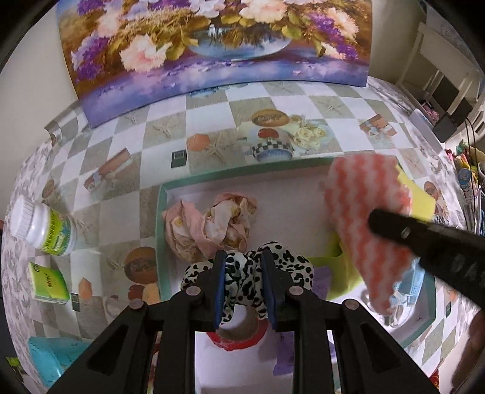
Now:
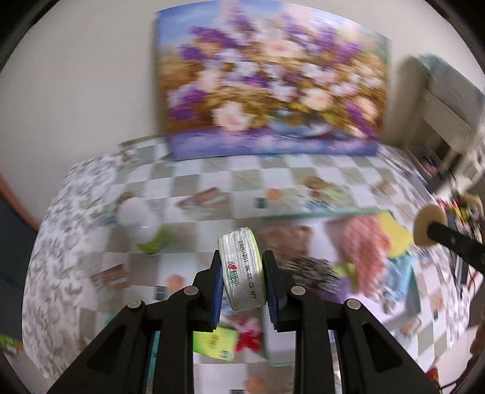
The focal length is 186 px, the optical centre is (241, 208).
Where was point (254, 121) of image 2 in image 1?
[173, 50]
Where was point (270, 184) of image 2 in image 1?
[198, 128]
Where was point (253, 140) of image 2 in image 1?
[176, 76]
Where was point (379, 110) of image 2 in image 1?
[362, 27]
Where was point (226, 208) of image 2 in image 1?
[133, 175]
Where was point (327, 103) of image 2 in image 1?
[278, 11]
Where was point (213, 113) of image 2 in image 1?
[121, 57]
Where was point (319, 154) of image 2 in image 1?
[280, 81]
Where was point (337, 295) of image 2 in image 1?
hidden
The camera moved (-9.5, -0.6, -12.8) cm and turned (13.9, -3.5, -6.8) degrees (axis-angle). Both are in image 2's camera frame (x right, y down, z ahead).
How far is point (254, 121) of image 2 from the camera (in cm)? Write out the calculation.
Same point in image 1: (173, 50)
Lens distortion: too large to triangulate
Depth ≈ 38.7 cm
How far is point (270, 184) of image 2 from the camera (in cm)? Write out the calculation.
Same point in image 1: (198, 128)
Lens distortion: too large to triangulate
Depth ≈ 38.2 cm
